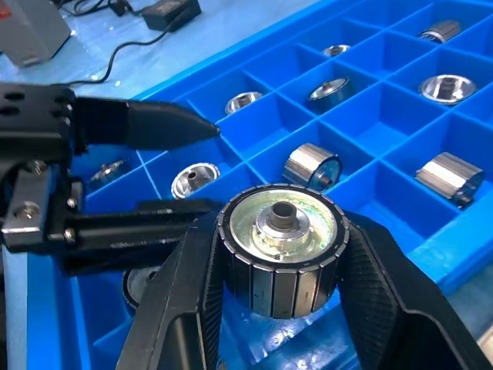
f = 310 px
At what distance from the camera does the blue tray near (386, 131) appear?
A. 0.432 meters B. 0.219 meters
B
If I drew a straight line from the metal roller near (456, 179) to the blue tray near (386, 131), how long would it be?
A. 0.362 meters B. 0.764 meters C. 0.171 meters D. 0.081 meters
D
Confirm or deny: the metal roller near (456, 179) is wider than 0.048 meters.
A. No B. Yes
A
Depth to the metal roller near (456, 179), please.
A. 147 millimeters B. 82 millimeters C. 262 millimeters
A
